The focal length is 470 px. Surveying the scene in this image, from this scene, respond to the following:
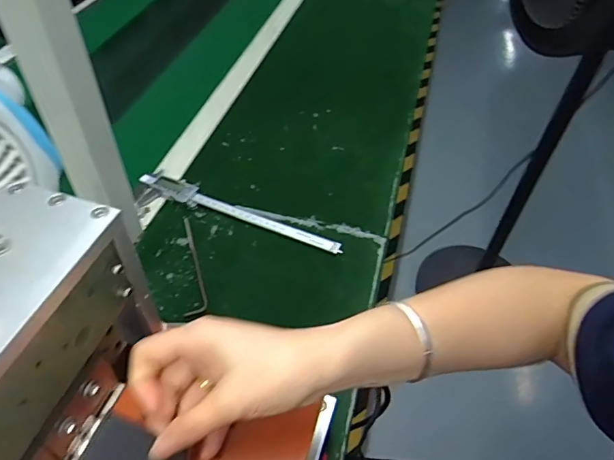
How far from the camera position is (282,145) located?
2.363 feet

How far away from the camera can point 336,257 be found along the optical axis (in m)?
0.570

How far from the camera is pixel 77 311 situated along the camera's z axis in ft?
0.885

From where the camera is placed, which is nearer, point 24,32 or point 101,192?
point 24,32

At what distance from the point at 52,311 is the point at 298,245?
36.0 centimetres

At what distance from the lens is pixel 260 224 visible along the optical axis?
59.7 centimetres

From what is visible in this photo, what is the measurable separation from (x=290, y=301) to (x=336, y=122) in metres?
0.341

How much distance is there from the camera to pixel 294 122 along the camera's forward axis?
75.3 centimetres

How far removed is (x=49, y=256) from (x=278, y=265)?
0.330m

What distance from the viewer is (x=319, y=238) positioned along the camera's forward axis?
1.909 feet

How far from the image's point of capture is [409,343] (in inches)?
11.88

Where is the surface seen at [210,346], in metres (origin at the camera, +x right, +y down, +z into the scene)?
(-0.058, 0.070, 0.280)

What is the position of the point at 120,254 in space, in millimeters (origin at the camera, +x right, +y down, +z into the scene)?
(-117, 15, 295)

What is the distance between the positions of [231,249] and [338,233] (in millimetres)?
135

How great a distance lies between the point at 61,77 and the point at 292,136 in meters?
0.388

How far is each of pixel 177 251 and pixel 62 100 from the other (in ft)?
0.723

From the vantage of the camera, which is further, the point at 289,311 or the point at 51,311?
the point at 289,311

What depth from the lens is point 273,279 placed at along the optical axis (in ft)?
1.833

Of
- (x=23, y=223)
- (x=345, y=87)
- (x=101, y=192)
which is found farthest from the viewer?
(x=345, y=87)

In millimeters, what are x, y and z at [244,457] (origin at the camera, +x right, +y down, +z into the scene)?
(-42, 155, 320)

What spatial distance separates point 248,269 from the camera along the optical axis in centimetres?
56.7

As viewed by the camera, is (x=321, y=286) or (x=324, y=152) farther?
(x=324, y=152)

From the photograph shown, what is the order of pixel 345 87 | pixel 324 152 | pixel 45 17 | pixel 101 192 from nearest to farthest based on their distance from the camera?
pixel 45 17 → pixel 101 192 → pixel 324 152 → pixel 345 87
